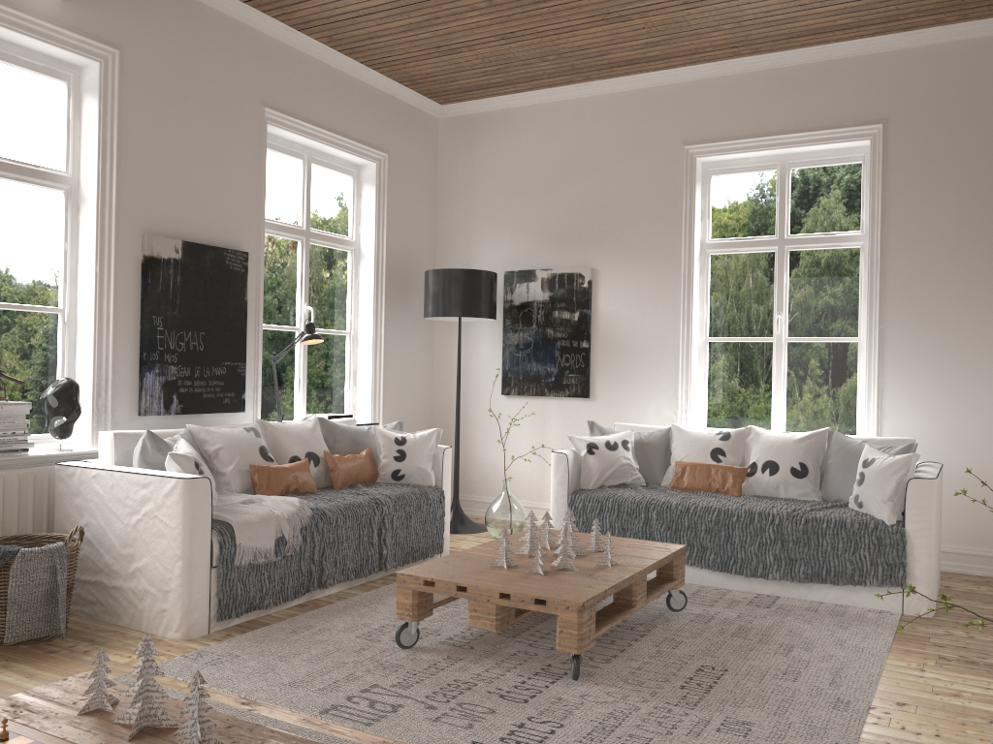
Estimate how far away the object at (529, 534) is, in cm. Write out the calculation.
Opposite edges: (533, 510), (521, 554)
Physical size ≈ 19.4 cm
Size in pixels = √((533 - 521)² + (554 - 510)²) = 46 px
Focal length ≈ 860 px
Depth = focal length × physical size / size in pixels = 860 × 19.4 / 46 = 362.7 cm
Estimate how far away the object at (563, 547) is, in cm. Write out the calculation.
Opposite edges: (568, 522), (553, 567)
Physical size ≈ 18.9 cm
Size in pixels = √((568 - 553)² + (567 - 522)²) = 47 px
Depth = focal length × physical size / size in pixels = 860 × 18.9 / 47 = 345.8 cm
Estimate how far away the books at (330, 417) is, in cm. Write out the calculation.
Opposite edges: (304, 416), (353, 417)
Physical size ≈ 31.8 cm
Size in pixels = √((353 - 304)² + (417 - 416)²) = 49 px
Depth = focal length × physical size / size in pixels = 860 × 31.8 / 49 = 558.1 cm
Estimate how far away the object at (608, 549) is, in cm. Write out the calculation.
Opposite edges: (610, 531), (601, 565)
Physical size ≈ 14.3 cm
Size in pixels = √((610 - 601)² + (565 - 531)²) = 35 px
Depth = focal length × physical size / size in pixels = 860 × 14.3 / 35 = 351.4 cm
